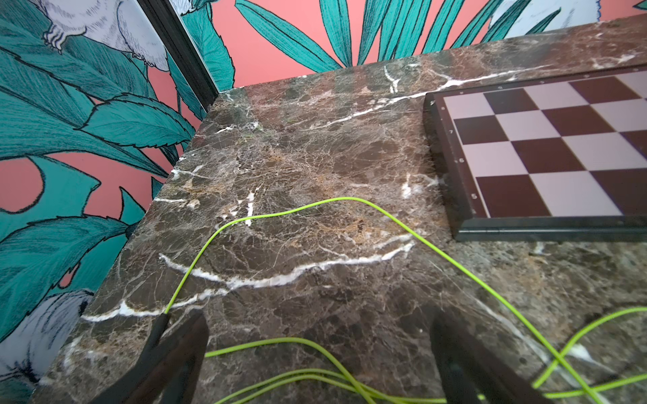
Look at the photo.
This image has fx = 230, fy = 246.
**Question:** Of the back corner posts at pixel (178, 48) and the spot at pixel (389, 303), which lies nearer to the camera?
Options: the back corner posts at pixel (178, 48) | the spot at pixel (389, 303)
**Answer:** the spot at pixel (389, 303)

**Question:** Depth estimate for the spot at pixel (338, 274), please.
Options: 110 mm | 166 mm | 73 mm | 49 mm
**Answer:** 166 mm

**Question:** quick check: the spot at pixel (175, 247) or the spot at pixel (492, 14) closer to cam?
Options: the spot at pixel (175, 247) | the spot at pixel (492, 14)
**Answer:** the spot at pixel (175, 247)

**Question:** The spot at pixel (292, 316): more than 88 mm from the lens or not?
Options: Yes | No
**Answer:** Yes

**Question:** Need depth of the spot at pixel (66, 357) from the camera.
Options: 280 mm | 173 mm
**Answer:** 173 mm

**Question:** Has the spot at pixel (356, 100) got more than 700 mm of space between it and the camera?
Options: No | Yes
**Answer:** No

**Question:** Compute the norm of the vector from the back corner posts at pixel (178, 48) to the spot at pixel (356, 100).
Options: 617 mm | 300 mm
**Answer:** 300 mm

